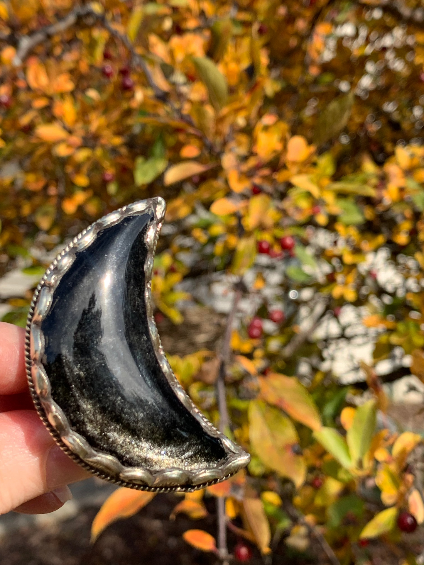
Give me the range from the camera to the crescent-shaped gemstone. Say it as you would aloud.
Four inches
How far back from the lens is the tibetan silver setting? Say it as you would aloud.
Four inches
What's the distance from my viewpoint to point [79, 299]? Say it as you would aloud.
Four inches
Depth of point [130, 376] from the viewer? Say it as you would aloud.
Four inches
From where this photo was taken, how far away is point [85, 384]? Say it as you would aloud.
Four inches
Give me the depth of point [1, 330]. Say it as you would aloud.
Five inches
